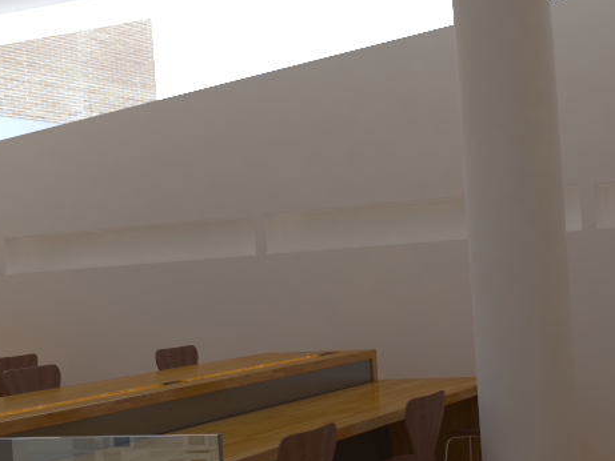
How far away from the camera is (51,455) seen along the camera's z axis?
3.71m

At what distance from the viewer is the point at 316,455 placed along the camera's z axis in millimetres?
4079

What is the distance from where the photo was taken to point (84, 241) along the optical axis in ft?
28.7

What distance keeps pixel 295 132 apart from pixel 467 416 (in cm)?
223

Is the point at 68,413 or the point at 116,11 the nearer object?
the point at 68,413

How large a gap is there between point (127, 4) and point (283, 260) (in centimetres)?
219

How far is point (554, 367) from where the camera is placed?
15.9ft

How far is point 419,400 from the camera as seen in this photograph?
4.82 metres

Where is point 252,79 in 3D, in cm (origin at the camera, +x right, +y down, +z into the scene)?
(-34, -97, 776)

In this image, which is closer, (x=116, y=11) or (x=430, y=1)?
(x=430, y=1)

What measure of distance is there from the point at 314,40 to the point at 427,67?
0.89 meters

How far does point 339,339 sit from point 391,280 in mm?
523

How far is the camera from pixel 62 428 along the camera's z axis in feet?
14.8

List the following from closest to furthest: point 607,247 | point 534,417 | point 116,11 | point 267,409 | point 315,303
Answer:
point 534,417 < point 267,409 < point 607,247 < point 315,303 < point 116,11

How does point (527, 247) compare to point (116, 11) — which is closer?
point (527, 247)

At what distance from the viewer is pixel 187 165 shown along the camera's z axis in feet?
26.3

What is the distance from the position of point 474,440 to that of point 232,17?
3308mm

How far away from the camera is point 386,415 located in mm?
5083

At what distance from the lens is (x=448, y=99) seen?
7.07m

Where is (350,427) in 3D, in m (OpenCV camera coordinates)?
(0.17, 0.80, 4.80)

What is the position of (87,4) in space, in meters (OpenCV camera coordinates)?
(-1.52, -1.57, 8.59)

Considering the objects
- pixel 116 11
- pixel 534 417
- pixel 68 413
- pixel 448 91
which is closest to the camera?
pixel 68 413

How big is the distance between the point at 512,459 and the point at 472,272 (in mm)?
810
